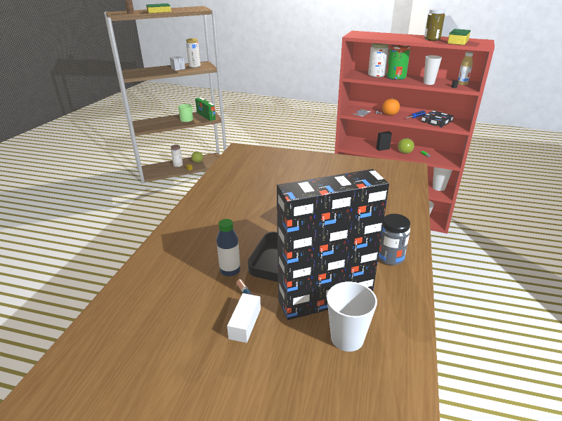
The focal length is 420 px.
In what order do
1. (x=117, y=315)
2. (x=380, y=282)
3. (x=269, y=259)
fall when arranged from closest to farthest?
1. (x=117, y=315)
2. (x=380, y=282)
3. (x=269, y=259)

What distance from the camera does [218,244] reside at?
912mm

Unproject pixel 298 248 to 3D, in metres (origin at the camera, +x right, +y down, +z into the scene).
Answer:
(0.030, 0.068, 0.751)

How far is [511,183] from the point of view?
8.343 ft

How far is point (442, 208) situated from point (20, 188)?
2431mm

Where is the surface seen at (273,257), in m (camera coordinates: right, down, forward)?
(-0.017, 0.110, 1.003)

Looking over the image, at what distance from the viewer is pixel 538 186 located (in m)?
2.51

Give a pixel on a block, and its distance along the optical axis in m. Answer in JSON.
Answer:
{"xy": [244, 318], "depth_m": 0.799}

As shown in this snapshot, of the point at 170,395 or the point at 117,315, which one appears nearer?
the point at 170,395

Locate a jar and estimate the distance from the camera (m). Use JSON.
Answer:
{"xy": [394, 239], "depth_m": 0.934}

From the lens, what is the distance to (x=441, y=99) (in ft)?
6.43

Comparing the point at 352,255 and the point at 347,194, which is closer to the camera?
the point at 347,194

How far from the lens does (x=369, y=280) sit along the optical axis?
0.85 meters

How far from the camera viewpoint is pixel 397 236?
3.047 feet

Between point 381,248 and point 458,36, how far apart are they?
1.15m

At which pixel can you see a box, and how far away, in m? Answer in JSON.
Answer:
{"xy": [327, 237], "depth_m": 0.759}

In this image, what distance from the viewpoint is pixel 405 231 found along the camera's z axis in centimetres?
92.9

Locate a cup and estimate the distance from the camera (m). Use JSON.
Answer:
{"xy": [350, 304], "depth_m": 0.801}

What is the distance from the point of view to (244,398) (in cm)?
70.0

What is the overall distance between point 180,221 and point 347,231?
537mm

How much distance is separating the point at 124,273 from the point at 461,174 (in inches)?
61.41
